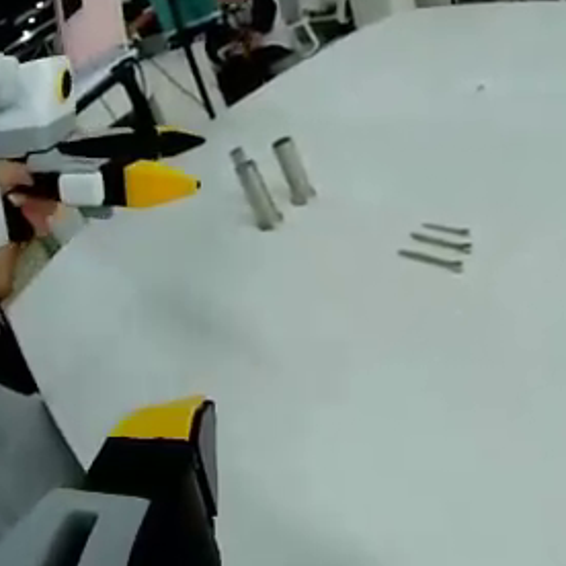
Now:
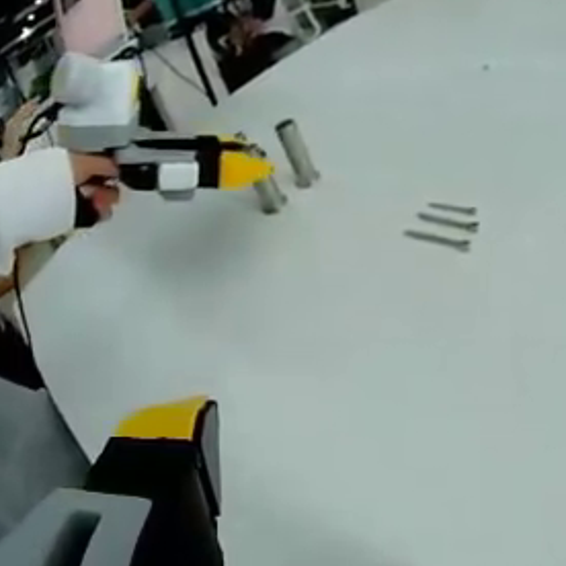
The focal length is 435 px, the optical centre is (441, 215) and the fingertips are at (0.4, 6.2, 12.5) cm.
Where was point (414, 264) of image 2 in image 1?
[409, 283]
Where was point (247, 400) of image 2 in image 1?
[240, 409]
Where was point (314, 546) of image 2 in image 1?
[310, 554]
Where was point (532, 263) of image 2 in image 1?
[525, 283]
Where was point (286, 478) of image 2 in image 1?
[280, 486]
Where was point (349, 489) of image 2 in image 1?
[343, 498]
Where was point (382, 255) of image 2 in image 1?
[377, 273]
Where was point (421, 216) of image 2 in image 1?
[415, 236]
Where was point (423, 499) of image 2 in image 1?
[417, 510]
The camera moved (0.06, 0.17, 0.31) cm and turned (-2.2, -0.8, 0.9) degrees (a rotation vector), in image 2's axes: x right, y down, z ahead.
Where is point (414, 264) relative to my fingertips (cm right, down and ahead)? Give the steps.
In image 1: (409, 283)
Lens distortion: small
Without the rotation = (409, 283) rotated by (2.2, 0.8, -0.9) degrees = (416, 266)
Disparity in x = 416 - 414 = 2 px, too small to triangulate
Depth by eye ≈ 29.5 cm
Right of the camera = (x - centre x) · depth / focal length = (414 - 441) · 29.5 / 435 = -1.8 cm
Down from the camera = (y - centre y) · depth / focal length = (264 - 215) · 29.5 / 435 = 3.3 cm
From the fingertips = (right, down, depth) - fingertips = (-1.8, 3.3, 29.5) - (0.4, 6.2, 12.5) = (-2.2, -2.9, 17.0) cm
If I closed now, would that point be between the fingertips? no
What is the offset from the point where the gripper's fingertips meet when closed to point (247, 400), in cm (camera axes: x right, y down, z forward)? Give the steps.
In image 1: (240, 409)
Lens distortion: too large to triangulate
Depth by eye ≈ 23.0 cm
Right of the camera ≈ -11.9 cm
Down from the camera ≈ 11.4 cm
From the fingertips = (right, down, depth) - fingertips = (-11.9, 11.4, 23.0) - (0.4, 6.2, 12.5) = (-12.3, 5.2, 10.5) cm
If I closed now, would that point be between the fingertips? no
